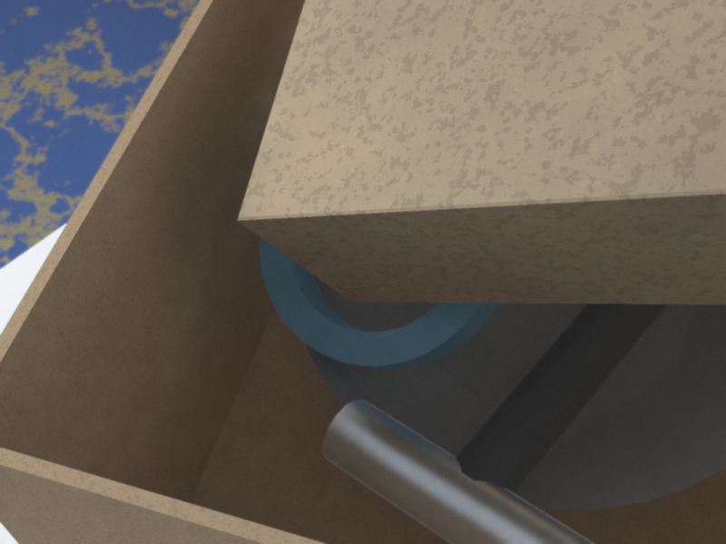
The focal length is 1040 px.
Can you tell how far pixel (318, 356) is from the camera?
44 cm

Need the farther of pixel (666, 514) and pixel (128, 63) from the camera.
pixel (128, 63)

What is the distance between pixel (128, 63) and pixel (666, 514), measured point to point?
165 cm

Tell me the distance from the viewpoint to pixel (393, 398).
44 cm

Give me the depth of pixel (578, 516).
50 cm

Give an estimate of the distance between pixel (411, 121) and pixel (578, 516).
26 cm

